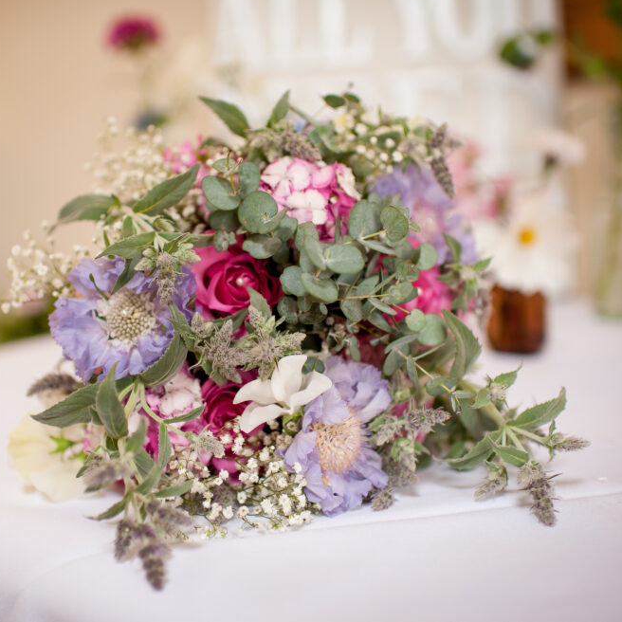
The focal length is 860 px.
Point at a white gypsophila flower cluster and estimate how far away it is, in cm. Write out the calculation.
Position in the image: (252, 486)
Endpoints: (171, 472), (304, 488)
Size in pixels = √((304 - 171)² + (488 - 472)²) = 134 px
Physical size ≈ 6.3 cm
Depth = focal length · physical size / size in pixels = 860 · 6.3 / 134 = 40.4 cm
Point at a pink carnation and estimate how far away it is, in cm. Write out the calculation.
Position in the image: (312, 192)
Endpoints: (264, 171), (349, 209)
Size in pixels = √((349 - 264)² + (209 - 171)²) = 93 px
Physical size ≈ 4.5 cm
Depth = focal length · physical size / size in pixels = 860 · 4.5 / 93 = 41.6 cm
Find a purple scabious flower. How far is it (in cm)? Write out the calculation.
Position in the image: (341, 438)
Endpoints: (327, 514), (355, 363)
Size in pixels = √((355 - 327)² + (514 - 363)²) = 154 px
Physical size ≈ 7.2 cm
Depth = focal length · physical size / size in pixels = 860 · 7.2 / 154 = 40.2 cm
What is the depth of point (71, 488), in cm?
43.2
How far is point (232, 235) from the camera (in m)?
0.407
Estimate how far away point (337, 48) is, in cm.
93.7
